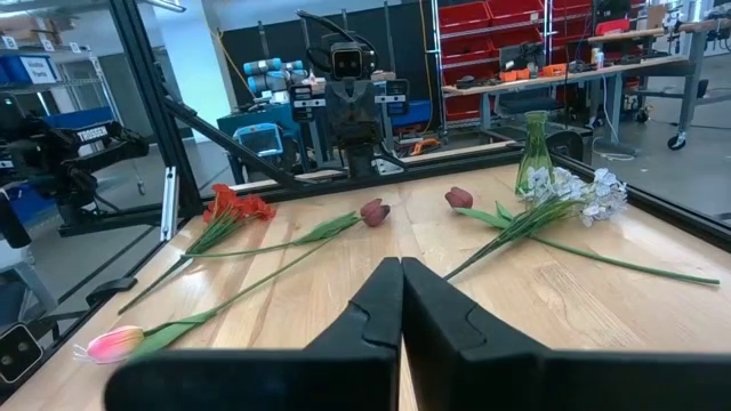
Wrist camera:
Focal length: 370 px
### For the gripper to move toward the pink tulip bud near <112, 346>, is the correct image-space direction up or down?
down

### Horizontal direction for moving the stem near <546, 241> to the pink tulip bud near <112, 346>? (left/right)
left

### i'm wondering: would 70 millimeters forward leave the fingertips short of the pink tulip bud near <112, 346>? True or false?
true

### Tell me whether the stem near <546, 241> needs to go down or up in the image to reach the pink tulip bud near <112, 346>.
down

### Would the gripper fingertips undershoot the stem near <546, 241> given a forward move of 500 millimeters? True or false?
false

